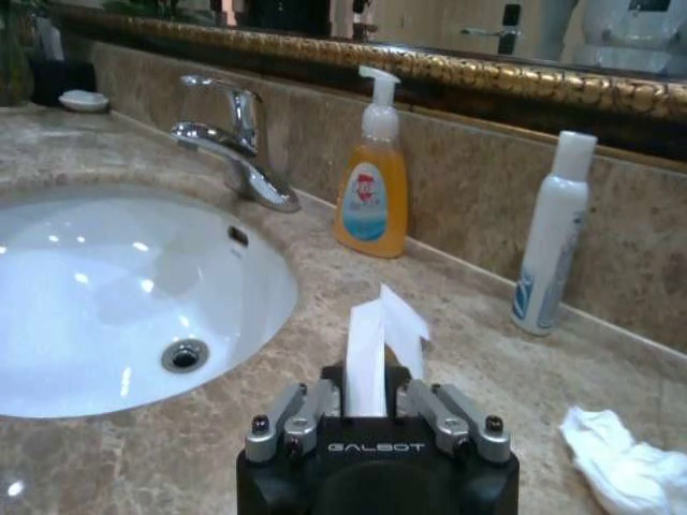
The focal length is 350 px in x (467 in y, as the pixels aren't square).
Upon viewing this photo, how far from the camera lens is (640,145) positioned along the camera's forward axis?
317mm

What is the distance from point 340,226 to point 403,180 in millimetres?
87

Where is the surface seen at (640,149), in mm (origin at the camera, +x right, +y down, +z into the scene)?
(271, -79, 318)

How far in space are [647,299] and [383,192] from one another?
0.899 ft

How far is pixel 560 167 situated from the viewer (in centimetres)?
29.6

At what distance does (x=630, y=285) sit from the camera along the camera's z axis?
1.124 feet

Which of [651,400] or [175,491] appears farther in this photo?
[651,400]

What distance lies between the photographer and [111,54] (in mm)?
804

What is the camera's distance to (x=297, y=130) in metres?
0.546

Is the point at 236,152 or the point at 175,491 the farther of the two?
the point at 236,152

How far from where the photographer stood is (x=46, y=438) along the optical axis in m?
0.196

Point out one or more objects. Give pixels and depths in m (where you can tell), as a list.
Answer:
- scrap [623, 466]: 0.198 m
- flat white packet [376, 343]

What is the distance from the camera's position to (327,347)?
0.285 meters

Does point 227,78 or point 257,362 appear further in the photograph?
point 227,78

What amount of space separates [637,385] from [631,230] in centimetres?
11.5

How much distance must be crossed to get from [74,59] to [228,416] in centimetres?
105.1

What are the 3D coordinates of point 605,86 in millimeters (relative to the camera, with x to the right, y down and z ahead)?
(236, -122, 314)

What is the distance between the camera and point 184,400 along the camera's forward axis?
0.226 metres
